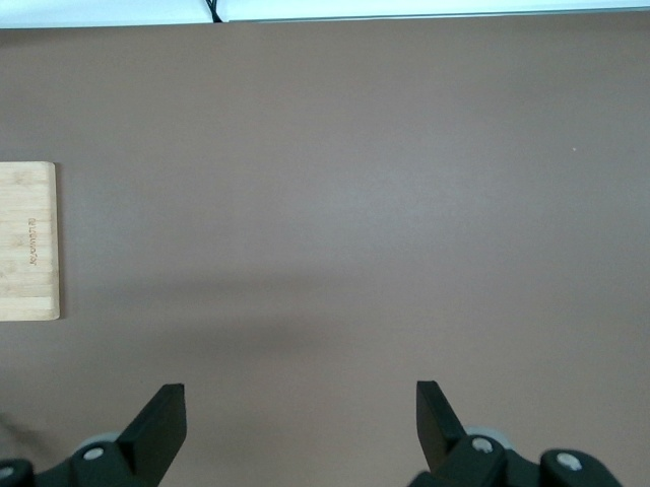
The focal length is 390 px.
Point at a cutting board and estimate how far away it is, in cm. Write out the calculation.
Location: (27, 183)
Edge pixels: (29, 161), (29, 320)
Size in the image = 320 - 161 = 159 px
Actual size ~ 23.7 cm
Depth = focal length * actual size / size in the image = 390 * 23.7 / 159 = 58.1 cm
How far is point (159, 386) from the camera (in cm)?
60.5
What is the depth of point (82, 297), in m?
0.600
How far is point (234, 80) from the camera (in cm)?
58.8
